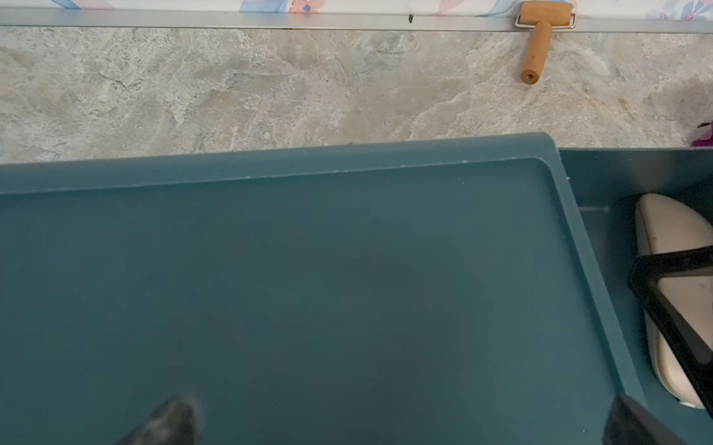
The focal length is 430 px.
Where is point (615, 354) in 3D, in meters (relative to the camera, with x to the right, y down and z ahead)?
(0.085, 0.040, 0.136)

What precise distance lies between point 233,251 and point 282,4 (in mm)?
408

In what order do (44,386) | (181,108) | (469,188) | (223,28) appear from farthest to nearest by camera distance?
1. (223,28)
2. (181,108)
3. (469,188)
4. (44,386)

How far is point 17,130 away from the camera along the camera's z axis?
0.386 metres

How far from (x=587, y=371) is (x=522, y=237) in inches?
1.74

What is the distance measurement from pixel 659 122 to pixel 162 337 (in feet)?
1.751

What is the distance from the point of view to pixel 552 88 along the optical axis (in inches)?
17.89

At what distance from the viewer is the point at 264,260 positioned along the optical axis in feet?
0.460

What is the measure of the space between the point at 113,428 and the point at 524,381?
114 millimetres

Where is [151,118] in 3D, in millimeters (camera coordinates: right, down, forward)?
(-182, -90, 400)

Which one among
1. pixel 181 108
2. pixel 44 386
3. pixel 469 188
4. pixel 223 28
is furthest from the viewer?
pixel 223 28

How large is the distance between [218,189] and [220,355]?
1.89 inches

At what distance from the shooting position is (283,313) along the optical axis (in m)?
0.136

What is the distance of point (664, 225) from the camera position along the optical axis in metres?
0.240

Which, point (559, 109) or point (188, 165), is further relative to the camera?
point (559, 109)

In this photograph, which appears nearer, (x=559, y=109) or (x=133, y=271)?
(x=133, y=271)

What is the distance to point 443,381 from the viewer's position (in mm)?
133

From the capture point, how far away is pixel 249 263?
13.9 centimetres

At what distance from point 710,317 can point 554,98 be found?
29.3 cm

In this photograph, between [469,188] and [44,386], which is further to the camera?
[469,188]

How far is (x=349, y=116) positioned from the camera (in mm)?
418

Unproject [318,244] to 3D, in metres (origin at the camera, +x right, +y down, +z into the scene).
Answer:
(-0.011, 0.006, 0.143)

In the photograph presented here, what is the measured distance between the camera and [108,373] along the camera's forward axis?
5.05 inches
